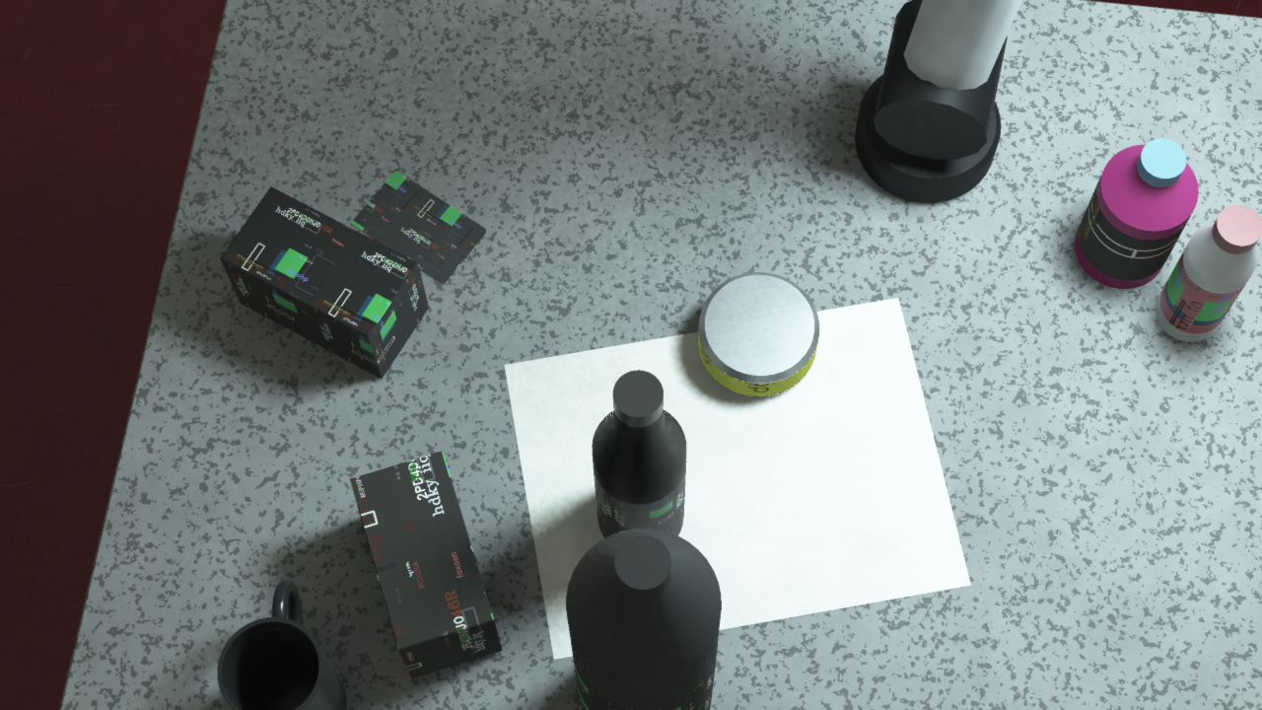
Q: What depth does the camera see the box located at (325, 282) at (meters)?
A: 1.41 metres.
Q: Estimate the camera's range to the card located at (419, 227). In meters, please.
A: 1.51 metres.
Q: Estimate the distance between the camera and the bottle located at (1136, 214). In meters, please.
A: 1.39 metres.
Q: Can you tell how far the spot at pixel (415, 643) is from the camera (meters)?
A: 1.31 metres.
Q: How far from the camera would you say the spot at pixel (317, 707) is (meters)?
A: 1.29 metres.
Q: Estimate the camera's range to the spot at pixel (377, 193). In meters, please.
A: 1.52 metres.
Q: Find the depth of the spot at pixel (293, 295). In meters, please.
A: 1.40 metres.
